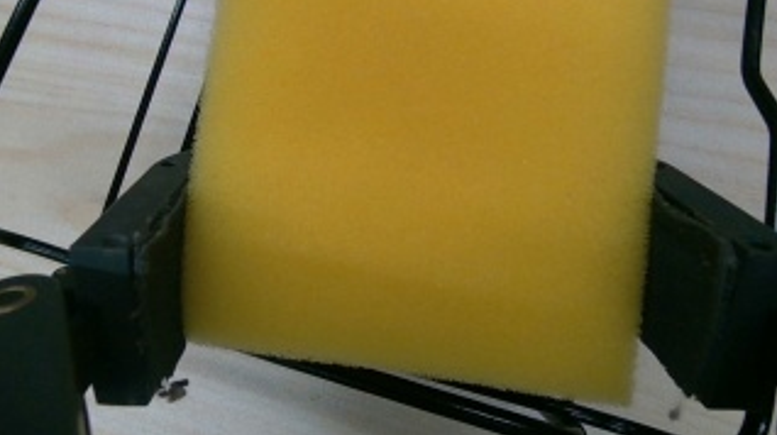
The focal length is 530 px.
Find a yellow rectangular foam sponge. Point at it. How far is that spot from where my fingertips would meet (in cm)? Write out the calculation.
Where the fingertips would meet: at (397, 187), depth ≈ 11.2 cm
Yellow rectangular foam sponge: at (419, 189), depth ≈ 7.6 cm
Forward = object depth - fingertip depth = 7.6 - 11.2 = -3.6 cm
Right of the fingertips ≈ 0.0 cm
Down from the fingertips ≈ -0.2 cm
Straight-line distance = sqrt(forward^2 + right^2 + down^2) = sqrt((-3.6)^2 + 0.0^2 + (-0.2)^2) = 3.6 cm
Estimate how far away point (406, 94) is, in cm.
7.6
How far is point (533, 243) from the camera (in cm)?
7.5
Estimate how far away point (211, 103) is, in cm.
7.9
